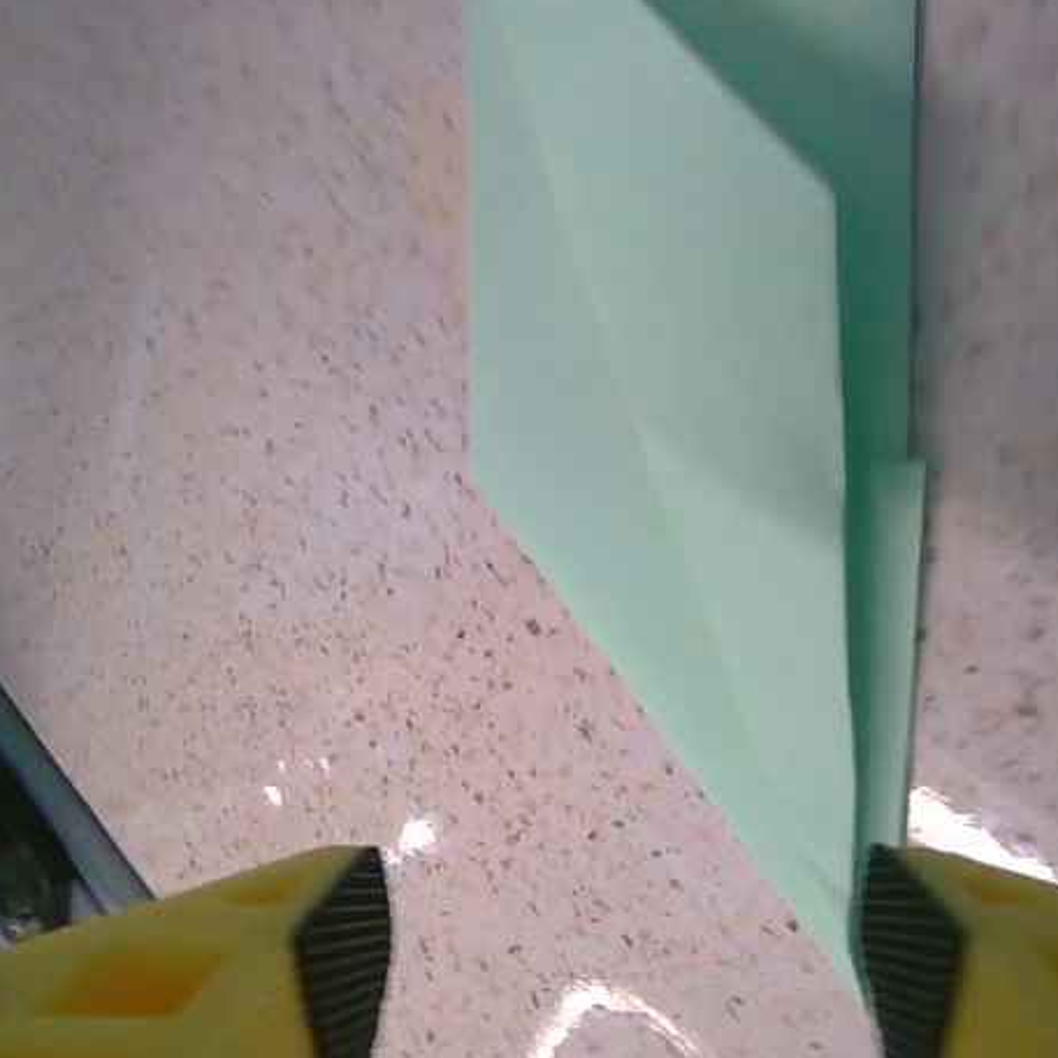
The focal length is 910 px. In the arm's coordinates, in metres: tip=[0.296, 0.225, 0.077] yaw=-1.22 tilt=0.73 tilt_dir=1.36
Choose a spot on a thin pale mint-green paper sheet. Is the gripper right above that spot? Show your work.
Thin pale mint-green paper sheet: pixel (690, 214)
Going straight down, the gripper lands at: (878, 733)
Offset right in the picture ≈ -0.034 m
Offset up in the picture ≈ 0.087 m
Picture right, in the arm's axes = (cos(yaw), sin(yaw)) = (cos(-1.22), sin(-1.22)) = (0.344, -0.939)
Picture up, in the arm's axes = (-sin(yaw), cos(yaw)) = (0.939, 0.344)
Move = offset right × picture right + offset up × picture up = -0.034 × (0.344, -0.939) + 0.087 × (0.939, 0.344) = (0.070, 0.062) m
Target = tip + move = (0.296, 0.225) + (0.070, 0.062) = (0.366, 0.287) m
Length of the move = √(0.070² + 0.062²) = 0.094 m
Lined up (within 0.02 m)? 0.094 ≥ 0.02, so no
